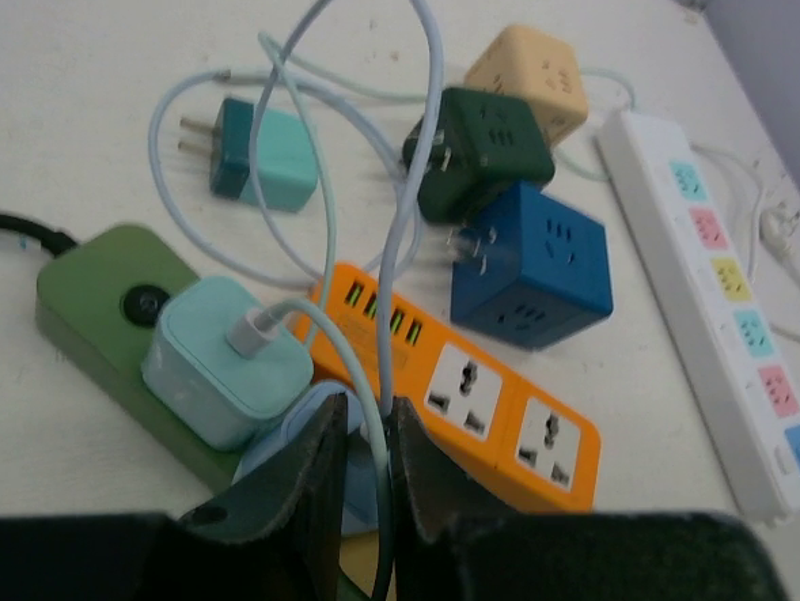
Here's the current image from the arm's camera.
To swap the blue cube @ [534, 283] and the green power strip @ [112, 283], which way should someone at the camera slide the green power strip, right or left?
right
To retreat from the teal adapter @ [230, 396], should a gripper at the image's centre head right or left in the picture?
right
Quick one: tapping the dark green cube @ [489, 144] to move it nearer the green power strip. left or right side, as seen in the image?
right
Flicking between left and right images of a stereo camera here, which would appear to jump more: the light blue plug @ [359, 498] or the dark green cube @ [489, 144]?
the light blue plug
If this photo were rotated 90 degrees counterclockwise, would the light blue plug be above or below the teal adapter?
above
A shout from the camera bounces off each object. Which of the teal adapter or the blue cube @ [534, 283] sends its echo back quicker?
the teal adapter
